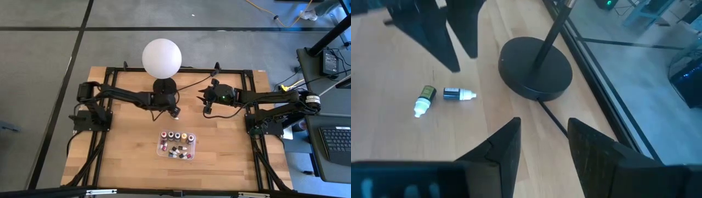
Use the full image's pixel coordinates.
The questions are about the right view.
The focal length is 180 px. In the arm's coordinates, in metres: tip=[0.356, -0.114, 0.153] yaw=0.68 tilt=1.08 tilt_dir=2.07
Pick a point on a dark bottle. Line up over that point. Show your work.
Dark bottle: pixel (458, 95)
Where the gripper would land: (495, 190)
Offset right in the picture ≈ -0.073 m
Offset up in the picture ≈ 0.122 m
Picture right, in the arm's axes = (cos(yaw), sin(yaw)) = (cos(0.68), sin(0.68)) = (0.778, 0.629)
Picture up, in the arm's axes = (-sin(yaw), cos(yaw)) = (-0.629, 0.778)
Move = offset right × picture right + offset up × picture up = -0.073 × (0.778, 0.629) + 0.122 × (-0.629, 0.778) = (-0.134, 0.049) m
Goal = tip + move = (0.356, -0.114) + (-0.134, 0.049) = (0.222, -0.065) m
Distance to move = √((-0.134)² + 0.049²) = 0.143 m
Lined up before moving (within 0.02 m)? 0.143 ≥ 0.02, so no
